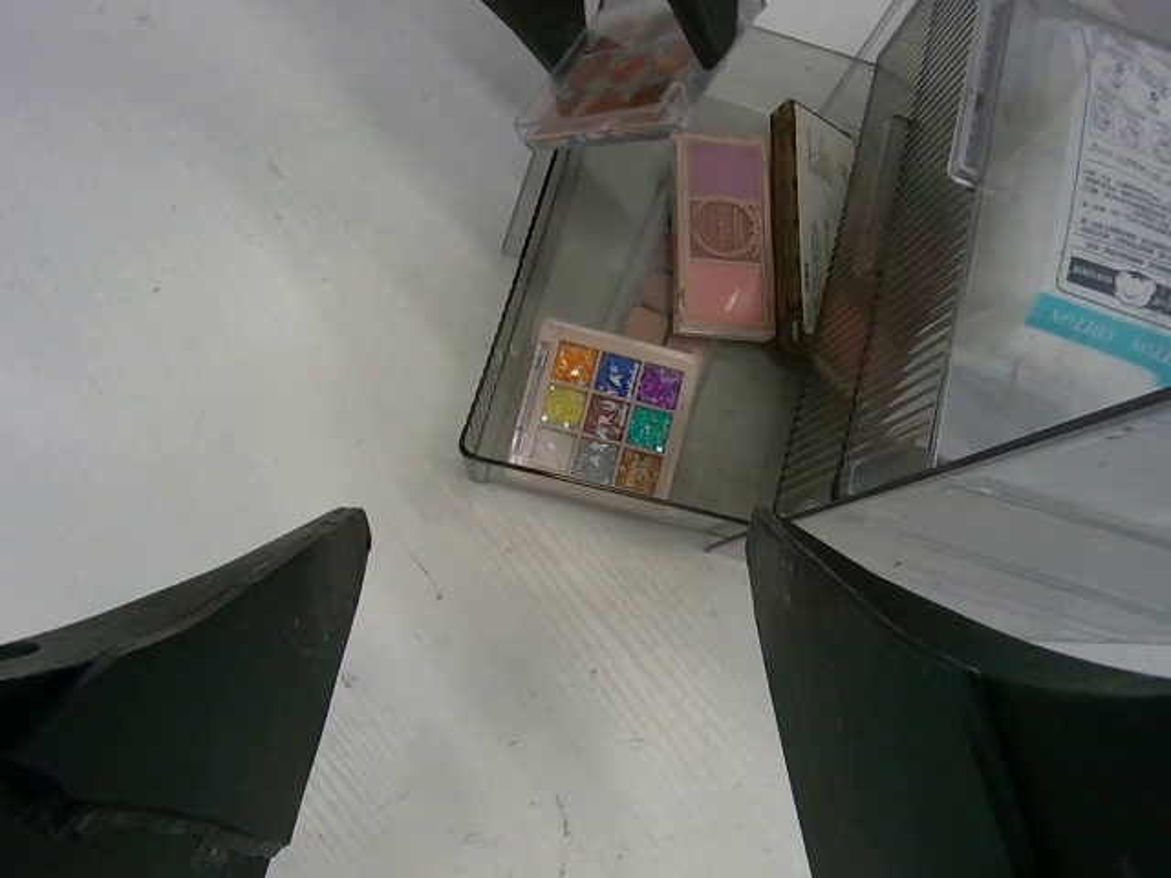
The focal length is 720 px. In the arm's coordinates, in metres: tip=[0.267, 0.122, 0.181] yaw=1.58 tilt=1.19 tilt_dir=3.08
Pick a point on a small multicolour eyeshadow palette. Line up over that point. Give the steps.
Small multicolour eyeshadow palette: at (608, 397)
Where the gripper would land: (506, 599)
Error right in the image ≈ 0.039 m
Error up in the image ≈ 0.084 m
Image right, in the arm's axes = (cos(yaw), sin(yaw)) = (cos(1.58), sin(1.58)) = (-0.009, 1.000)
Image up, in the arm's axes = (-sin(yaw), cos(yaw)) = (-1.000, -0.009)
Move = error right · image right + error up · image up = 0.039 · (-0.009, 1.000) + 0.084 · (-1.000, -0.009) = (-0.084, 0.038) m
Target = tip + move = (0.267, 0.122) + (-0.084, 0.038) = (0.183, 0.160) m
Length of the move = √((-0.084)² + 0.038²) = 0.092 m
Lined up to begin with (within 0.02 m)? 0.092 ≥ 0.02, so no
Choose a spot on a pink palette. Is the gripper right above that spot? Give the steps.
Pink palette: at (721, 172)
Where the gripper would land: (506, 599)
Error right in the image ≈ 0.092 m
Error up in the image ≈ 0.199 m
Image right, in the arm's axes = (cos(yaw), sin(yaw)) = (cos(1.58), sin(1.58)) = (-0.009, 1.000)
Image up, in the arm's axes = (-sin(yaw), cos(yaw)) = (-1.000, -0.009)
Move = error right · image right + error up · image up = 0.092 · (-0.009, 1.000) + 0.199 · (-1.000, -0.009) = (-0.200, 0.090) m
Target = tip + move = (0.267, 0.122) + (-0.200, 0.090) = (0.067, 0.212) m
Length of the move = √((-0.200)² + 0.090²) = 0.219 m
Lined up (within 0.02 m)? 0.219 ≥ 0.02, so no
